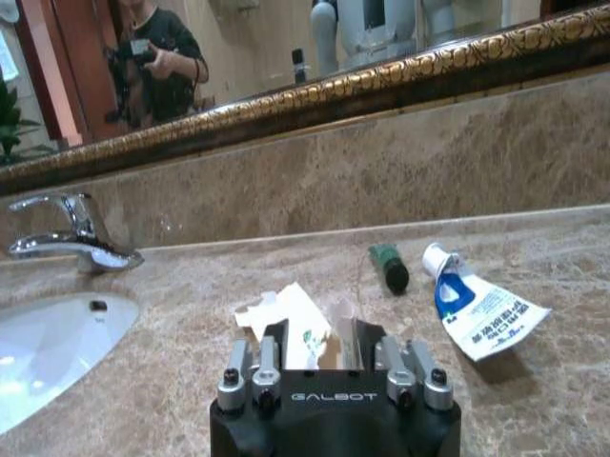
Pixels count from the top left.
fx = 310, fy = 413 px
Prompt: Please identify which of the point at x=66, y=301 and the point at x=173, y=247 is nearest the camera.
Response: The nearer one is the point at x=66, y=301.

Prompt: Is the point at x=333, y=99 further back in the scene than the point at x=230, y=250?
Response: No.

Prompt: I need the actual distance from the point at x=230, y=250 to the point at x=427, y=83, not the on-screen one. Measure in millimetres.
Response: Somewhere around 361 mm.

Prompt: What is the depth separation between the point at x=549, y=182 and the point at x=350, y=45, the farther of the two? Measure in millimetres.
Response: Roughly 770 mm farther from the camera.

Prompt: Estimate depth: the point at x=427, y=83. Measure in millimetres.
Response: It's roughly 413 mm from the lens.

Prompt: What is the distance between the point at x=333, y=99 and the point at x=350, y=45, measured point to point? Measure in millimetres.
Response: I'd say 829 mm.

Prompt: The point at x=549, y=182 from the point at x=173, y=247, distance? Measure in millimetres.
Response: Roughly 625 mm.

